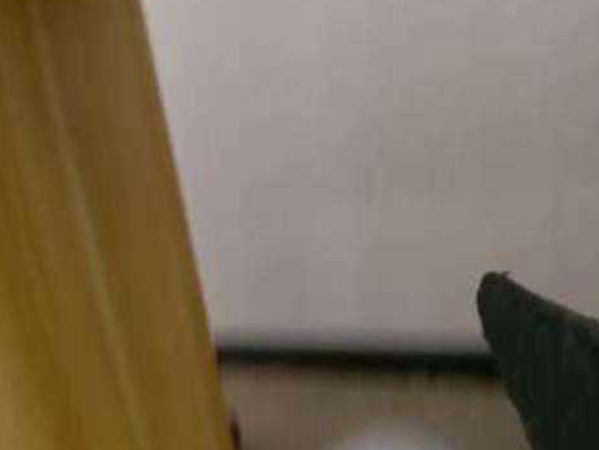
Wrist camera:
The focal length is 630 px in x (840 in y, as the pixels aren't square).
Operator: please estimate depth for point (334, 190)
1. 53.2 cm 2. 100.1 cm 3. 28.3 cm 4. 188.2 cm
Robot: 2. 100.1 cm
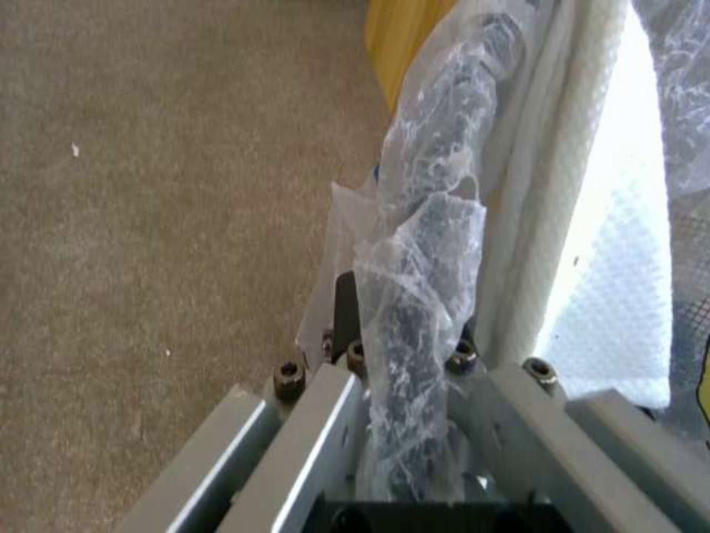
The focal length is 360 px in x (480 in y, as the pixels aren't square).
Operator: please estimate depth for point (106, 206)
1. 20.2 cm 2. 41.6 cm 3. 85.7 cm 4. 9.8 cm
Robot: 2. 41.6 cm
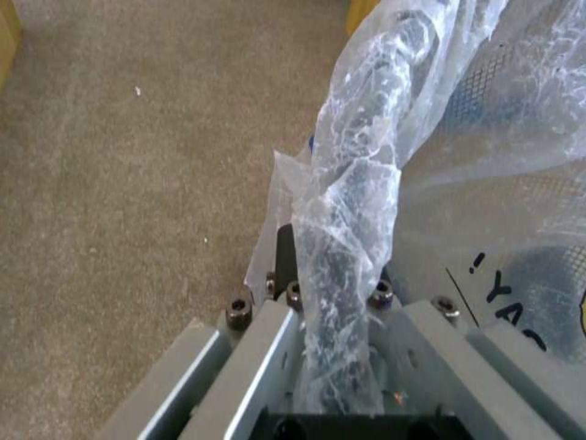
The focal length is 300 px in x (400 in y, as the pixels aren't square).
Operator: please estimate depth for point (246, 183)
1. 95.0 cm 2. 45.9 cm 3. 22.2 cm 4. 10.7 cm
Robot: 2. 45.9 cm
